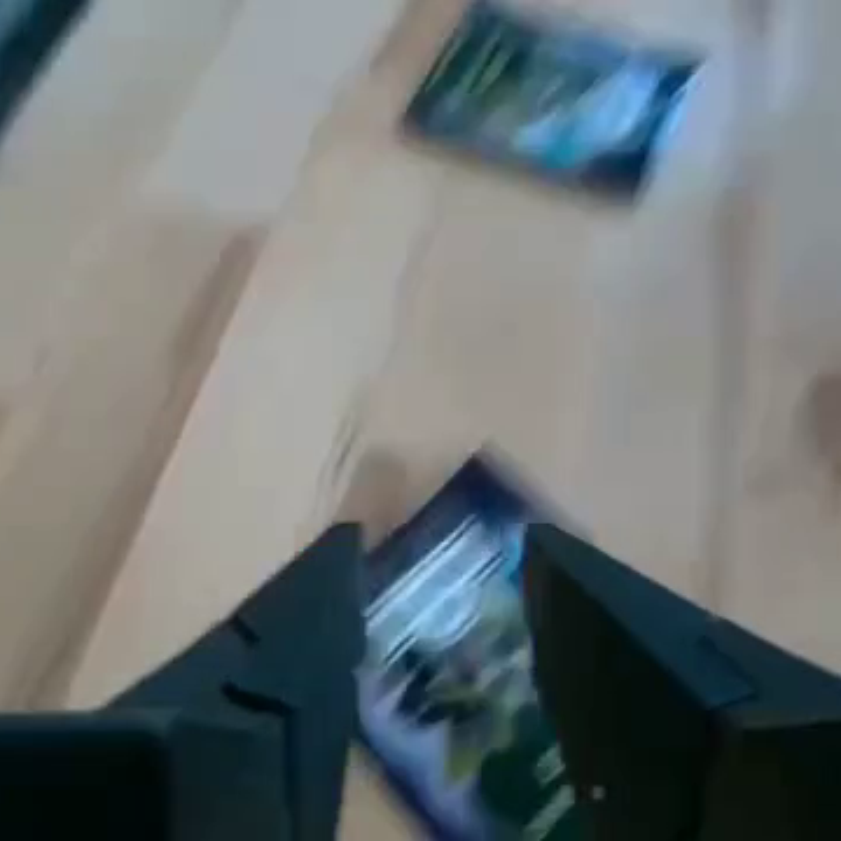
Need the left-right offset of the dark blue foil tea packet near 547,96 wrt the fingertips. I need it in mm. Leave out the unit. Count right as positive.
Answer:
+38
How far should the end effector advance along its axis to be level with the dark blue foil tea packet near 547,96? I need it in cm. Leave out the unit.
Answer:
15
